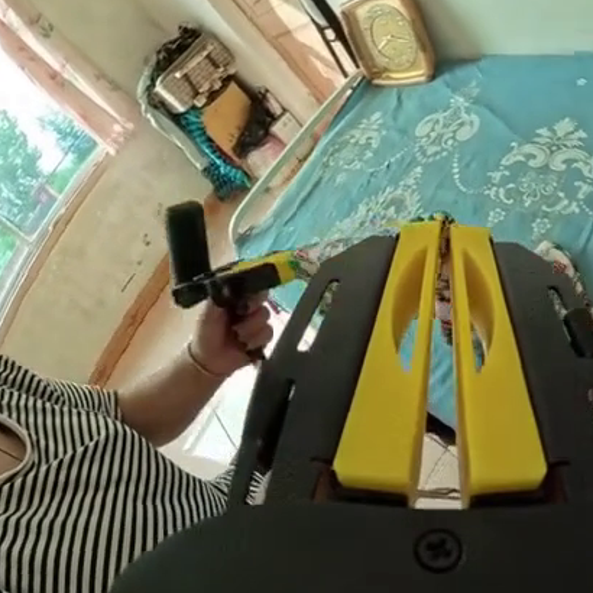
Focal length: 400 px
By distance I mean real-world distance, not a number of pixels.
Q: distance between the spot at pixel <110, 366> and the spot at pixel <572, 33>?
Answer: 4.60 metres
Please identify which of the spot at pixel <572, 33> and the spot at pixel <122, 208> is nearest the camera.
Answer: the spot at pixel <572, 33>
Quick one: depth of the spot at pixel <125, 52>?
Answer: 3.09 metres
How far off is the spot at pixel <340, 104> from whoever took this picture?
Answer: 1.63 metres
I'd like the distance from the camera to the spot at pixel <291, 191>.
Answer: 1.42 metres
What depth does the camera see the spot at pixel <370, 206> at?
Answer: 1.19 metres
